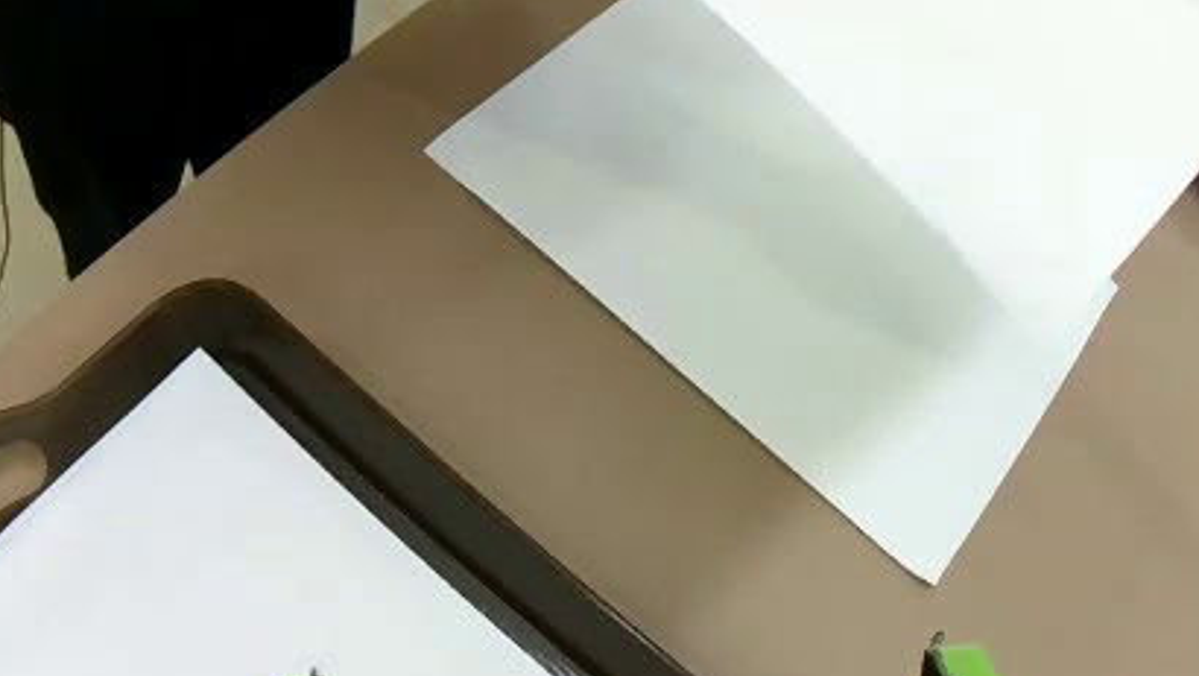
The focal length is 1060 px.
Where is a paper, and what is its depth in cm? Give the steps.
Position in the image: (653, 156)
Opposite edges: (514, 80), (1025, 438)
Size in the image = √((1025 − 514)² + (438 − 80)²) = 624 px
Real size ≈ 29.7 cm
Depth = focal length × real size / size in the image = 1060 × 29.7 / 624 = 50.5 cm
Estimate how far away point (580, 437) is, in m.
0.428
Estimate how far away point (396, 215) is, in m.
0.454
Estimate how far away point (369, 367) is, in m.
0.424
